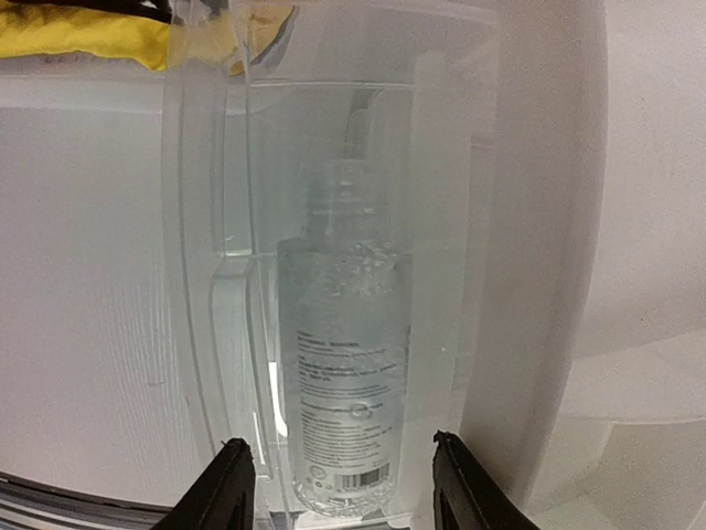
Q: What's the z-distance of the spot at pixel (93, 17) from the camera? Use millimeters.
A: 131 millimeters
Q: What depth would a depth sensor at the camera report for the spot at pixel (653, 272)? Use millimeters.
A: 89 millimeters
Q: The spot at pixel (86, 287) — depth? Use millimeters.
A: 250 millimeters
Q: Can you measure the spot at pixel (651, 146) to the spot at pixel (86, 287)? Use millimeters.
A: 339 millimeters
